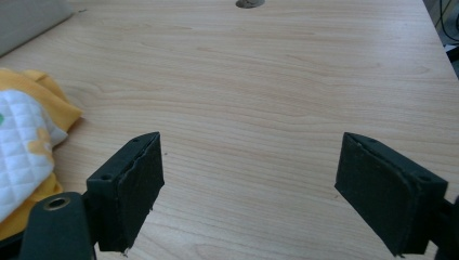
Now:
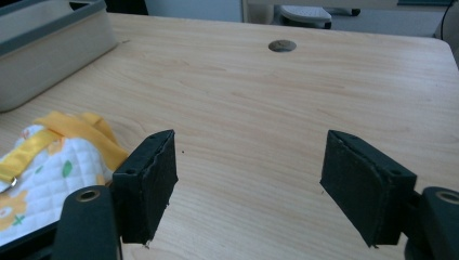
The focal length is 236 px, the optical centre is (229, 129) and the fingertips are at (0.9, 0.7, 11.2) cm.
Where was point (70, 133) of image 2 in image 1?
[3, 85]
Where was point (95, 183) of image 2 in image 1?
[36, 138]
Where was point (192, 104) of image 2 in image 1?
[154, 62]
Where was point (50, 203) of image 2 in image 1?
out of view
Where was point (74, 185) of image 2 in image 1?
[6, 138]
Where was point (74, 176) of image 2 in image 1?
[7, 128]
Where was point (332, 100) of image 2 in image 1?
[303, 45]
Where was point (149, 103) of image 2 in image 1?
[108, 65]
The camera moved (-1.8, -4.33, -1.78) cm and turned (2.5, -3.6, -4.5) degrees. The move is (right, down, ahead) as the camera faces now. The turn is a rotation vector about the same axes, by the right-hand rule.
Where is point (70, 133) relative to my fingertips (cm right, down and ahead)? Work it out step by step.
In image 1: (3, 85)
Lens distortion: small
Without the rotation = (3, 85) rotated by (-2.5, 3.6, 4.5) degrees = (35, 82)
Disparity in y = 82 - 133 = -51 px
Pixels from centre = 82 - 129 = -47 px
Depth = (focal length * move down - pixels from centre * move ahead) / disparity = (236 * (-4.33) - (-47) * (-1.78)) / (-51) = (-1021.88 - 83.66) / (-51) = -1105.54 / (-51) = 21.7 cm
Right of the camera = (x - centre x) * depth / focal length = (70 - 229) * 21.7 / 236 = -14.6 cm
Down from the camera = (y - centre y) * depth / focal length = (133 - 129) * 21.7 / 236 = 0.4 cm
Offset = (right, down, depth) - fingertips = (-14.6, 0.4, 21.7) - (0.9, 0.7, 11.2) = (-15.5, -0.3, 10.5) cm
If I closed now, would that point be between the fingertips? no
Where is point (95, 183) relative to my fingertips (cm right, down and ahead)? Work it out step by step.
In image 1: (36, 138)
Lens distortion: small
Without the rotation = (36, 138) rotated by (-2.5, 3.6, 4.5) degrees = (59, 134)
Disparity in y = 134 - 183 = -49 px
Pixels from centre = 134 - 129 = 5 px
Depth = (focal length * move down - pixels from centre * move ahead) / disparity = (236 * (-4.33) - 5 * (-1.78)) / (-49) = (-1021.88 - (-8.9)) / (-49) = -1012.98 / (-49) = 20.7 cm
Right of the camera = (x - centre x) * depth / focal length = (95 - 229) * 20.7 / 236 = -11.8 cm
Down from the camera = (y - centre y) * depth / focal length = (183 - 129) * 20.7 / 236 = 4.7 cm
Offset = (right, down, depth) - fingertips = (-11.8, 4.7, 20.7) - (0.9, 0.7, 11.2) = (-12.7, 4.0, 9.5) cm
If I closed now, would that point be between the fingertips? no
